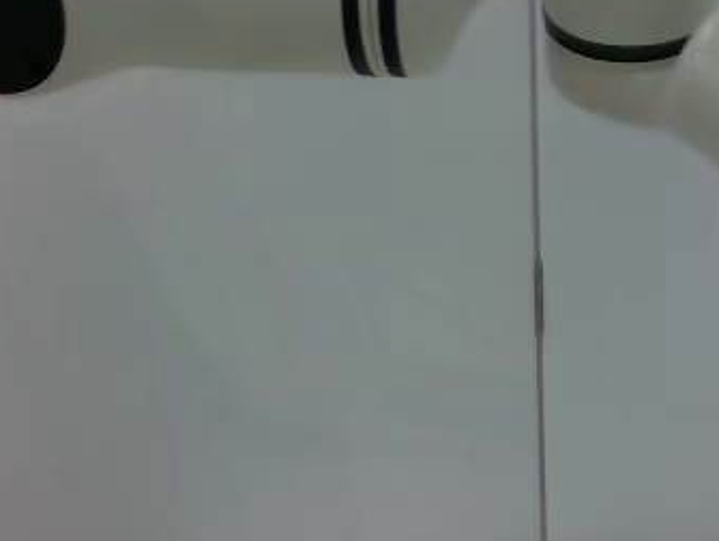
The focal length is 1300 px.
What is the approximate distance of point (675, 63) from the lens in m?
0.447

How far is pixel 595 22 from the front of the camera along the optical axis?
441 millimetres

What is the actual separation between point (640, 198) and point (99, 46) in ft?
1.448

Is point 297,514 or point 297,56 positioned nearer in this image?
point 297,56

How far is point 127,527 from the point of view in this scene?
0.803 m

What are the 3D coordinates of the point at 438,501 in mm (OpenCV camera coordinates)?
(51, 147, 820)

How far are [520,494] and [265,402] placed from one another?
0.174 metres

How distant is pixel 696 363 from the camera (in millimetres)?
818

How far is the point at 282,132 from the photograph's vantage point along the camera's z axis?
779 mm

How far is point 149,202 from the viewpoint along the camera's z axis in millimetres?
779

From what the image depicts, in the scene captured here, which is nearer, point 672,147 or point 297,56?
point 297,56

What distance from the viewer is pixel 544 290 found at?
0.805m

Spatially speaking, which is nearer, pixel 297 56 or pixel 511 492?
pixel 297 56

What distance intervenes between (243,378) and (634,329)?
9.71 inches

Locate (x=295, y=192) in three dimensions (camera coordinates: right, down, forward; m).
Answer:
(-0.039, -0.047, 0.786)

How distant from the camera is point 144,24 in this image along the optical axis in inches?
17.52

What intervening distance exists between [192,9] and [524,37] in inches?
14.66

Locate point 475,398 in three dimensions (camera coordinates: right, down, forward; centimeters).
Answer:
(7.3, 8.0, 81.2)

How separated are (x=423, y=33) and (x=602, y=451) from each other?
0.443 meters

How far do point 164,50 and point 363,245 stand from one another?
0.354 meters

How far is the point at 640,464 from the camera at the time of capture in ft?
2.710
